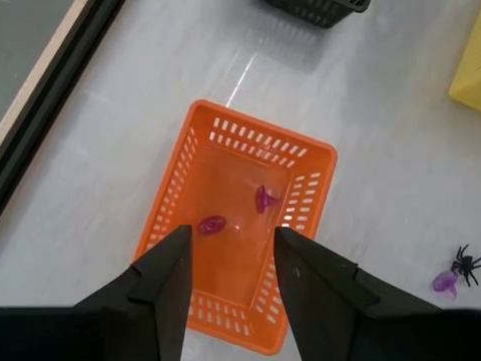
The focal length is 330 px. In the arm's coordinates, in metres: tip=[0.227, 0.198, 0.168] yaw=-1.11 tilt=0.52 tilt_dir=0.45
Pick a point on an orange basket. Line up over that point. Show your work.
Orange basket: pixel (236, 154)
Where the gripper would land: (216, 240)
Gap right in the image ≈ 0.018 m
Gap up in the image ≈ 0.075 m
Image right, in the arm's axes = (cos(yaw), sin(yaw)) = (cos(-1.11), sin(-1.11)) = (0.445, -0.896)
Image up, in the arm's axes = (-sin(yaw), cos(yaw)) = (0.896, 0.445)
Move = gap right × image right + gap up × image up = 0.018 × (0.445, -0.896) + 0.075 × (0.896, 0.445) = (0.075, 0.017) m
Target = tip + move = (0.227, 0.198) + (0.075, 0.017) = (0.302, 0.215) m
Distance to move = √(0.075² + 0.017²) = 0.077 m
Lined up before moving (within 0.02 m)? 0.077 ≥ 0.02, so no
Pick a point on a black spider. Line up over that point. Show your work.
Black spider: pixel (466, 265)
Where the gripper would land: (216, 240)
Gap right in the image ≈ 0.222 m
Gap up in the image ≈ -0.022 m
Image right, in the arm's axes = (cos(yaw), sin(yaw)) = (cos(-1.11), sin(-1.11)) = (0.445, -0.896)
Image up, in the arm's axes = (-sin(yaw), cos(yaw)) = (0.896, 0.445)
Move = gap right × image right + gap up × image up = 0.222 × (0.445, -0.896) + (-0.022) × (0.896, 0.445) = (0.079, -0.209) m
Target = tip + move = (0.227, 0.198) + (0.079, -0.209) = (0.306, -0.011) m
Distance to move = √(0.079² + (-0.209)²) = 0.223 m
Lined up before moving (within 0.02 m)? 0.223 ≥ 0.02, so no
